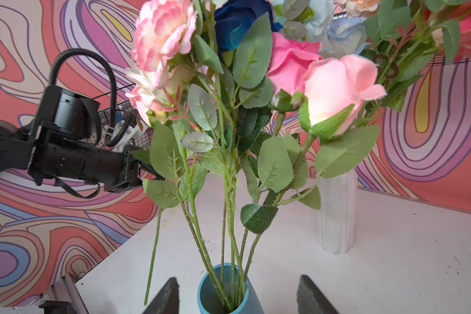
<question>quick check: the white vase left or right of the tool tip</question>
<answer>right</answer>
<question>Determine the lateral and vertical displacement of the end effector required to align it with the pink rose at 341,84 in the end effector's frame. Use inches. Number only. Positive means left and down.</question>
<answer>[-2.8, -2.8]</answer>
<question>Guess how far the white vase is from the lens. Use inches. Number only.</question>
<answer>18.9</answer>
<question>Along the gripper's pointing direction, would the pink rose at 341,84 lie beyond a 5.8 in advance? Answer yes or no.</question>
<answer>no</answer>
